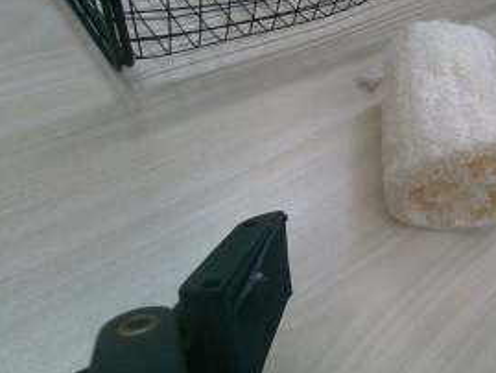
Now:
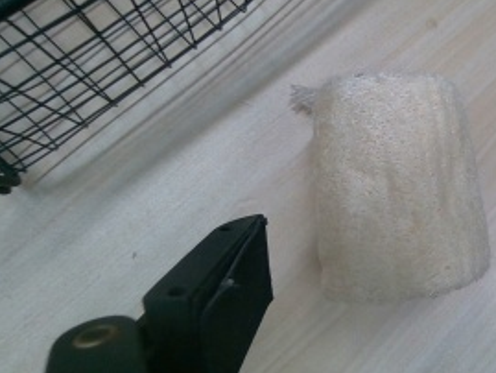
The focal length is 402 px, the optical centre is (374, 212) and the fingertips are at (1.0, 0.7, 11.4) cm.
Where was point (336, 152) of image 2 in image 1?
[411, 62]
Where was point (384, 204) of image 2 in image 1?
[452, 89]
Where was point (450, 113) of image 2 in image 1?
out of view
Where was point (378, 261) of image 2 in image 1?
[452, 123]
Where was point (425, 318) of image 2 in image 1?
[469, 273]
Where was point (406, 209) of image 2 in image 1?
[473, 89]
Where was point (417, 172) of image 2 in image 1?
[480, 69]
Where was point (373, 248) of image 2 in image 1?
[446, 114]
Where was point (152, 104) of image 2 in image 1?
[245, 55]
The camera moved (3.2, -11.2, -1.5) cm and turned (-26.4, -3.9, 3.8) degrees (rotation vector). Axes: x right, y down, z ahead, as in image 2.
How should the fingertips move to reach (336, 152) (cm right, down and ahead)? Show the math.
In image 1: (411, 62)
Lens distortion: small
With the camera's turn undone = (411, 62) rotated by (26.4, 3.9, -3.8) degrees = (437, -225)
Shift in y = -225 - 152 = -377 px
Pixels from centre = -225 - 212 = -437 px
Depth = (focal length · move down - pixels from centre · move ahead) / shift = (402 · (-11.2) - (-437) · (-1.5)) / (-377) = (-4502.4 - 655.5) / (-377) = -5157.9 / (-377) = 13.7 cm
Right of the camera = (x - centre x) · depth / focal length = (336 - 374) · 13.7 / 402 = -1.3 cm
Down from the camera = (y - centre y) · depth / focal length = (152 - 212) · 13.7 / 402 = -2.0 cm
Offset = (right, down, depth) - fingertips = (-1.3, -2.0, 13.7) - (1.0, 0.7, 11.4) = (-2.3, -2.7, 2.3) cm
Between the fingers? no
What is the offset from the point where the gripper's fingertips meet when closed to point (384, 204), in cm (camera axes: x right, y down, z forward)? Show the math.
In image 1: (452, 89)
Lens distortion: small
With the camera's turn undone = (452, 89) rotated by (26.4, 3.9, -3.8) degrees = (493, -183)
Shift in y = -183 - 204 = -387 px
Pixels from centre = -183 - 212 = -395 px
Depth = (focal length · move down - pixels from centre · move ahead) / shift = (402 · (-11.2) - (-395) · (-1.5)) / (-387) = (-4502.4 - 592.5) / (-387) = -5094.9 / (-387) = 13.2 cm
Right of the camera = (x - centre x) · depth / focal length = (384 - 374) · 13.2 / 402 = 0.3 cm
Down from the camera = (y - centre y) · depth / focal length = (204 - 212) · 13.2 / 402 = -0.3 cm
Offset = (right, down, depth) - fingertips = (0.3, -0.3, 13.2) - (1.0, 0.7, 11.4) = (-0.7, -1.0, 1.8) cm
Between the fingers? no
